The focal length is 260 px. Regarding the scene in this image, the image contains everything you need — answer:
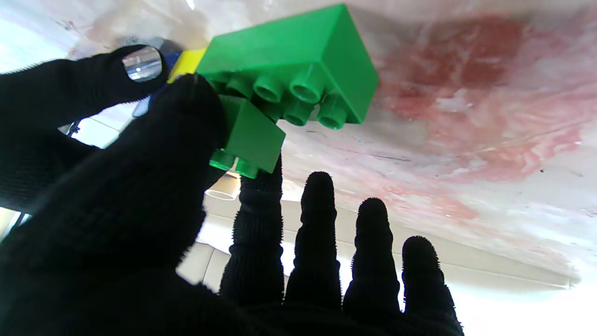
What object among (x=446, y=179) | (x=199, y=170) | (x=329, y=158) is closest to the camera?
(x=199, y=170)

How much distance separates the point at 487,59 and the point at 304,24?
0.181ft

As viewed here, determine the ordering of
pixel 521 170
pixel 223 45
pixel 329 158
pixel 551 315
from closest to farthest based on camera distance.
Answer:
pixel 223 45, pixel 521 170, pixel 329 158, pixel 551 315

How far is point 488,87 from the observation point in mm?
84

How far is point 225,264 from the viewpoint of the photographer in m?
0.514

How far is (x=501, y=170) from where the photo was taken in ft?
0.434

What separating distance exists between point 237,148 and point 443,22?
7.5 centimetres

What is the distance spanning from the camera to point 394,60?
87mm

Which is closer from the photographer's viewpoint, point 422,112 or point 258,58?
point 258,58

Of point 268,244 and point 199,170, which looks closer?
point 199,170

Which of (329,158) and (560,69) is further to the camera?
(329,158)

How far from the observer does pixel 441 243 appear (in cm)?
36.5

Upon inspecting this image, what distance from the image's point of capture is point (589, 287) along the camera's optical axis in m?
0.289

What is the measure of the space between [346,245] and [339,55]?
1.213ft

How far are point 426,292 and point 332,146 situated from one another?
108mm

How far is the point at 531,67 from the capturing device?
72 millimetres

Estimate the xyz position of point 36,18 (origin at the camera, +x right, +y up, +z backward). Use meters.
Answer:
(-0.163, 0.094, -0.153)

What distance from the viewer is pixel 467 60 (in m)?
0.077

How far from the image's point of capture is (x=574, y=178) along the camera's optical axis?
0.115 m

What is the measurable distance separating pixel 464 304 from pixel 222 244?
0.424 m

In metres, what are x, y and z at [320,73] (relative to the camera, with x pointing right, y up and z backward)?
(0.005, 0.028, -0.072)

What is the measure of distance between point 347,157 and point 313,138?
3.3 centimetres

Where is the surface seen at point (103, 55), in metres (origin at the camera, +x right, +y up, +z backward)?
(-0.087, 0.051, -0.111)
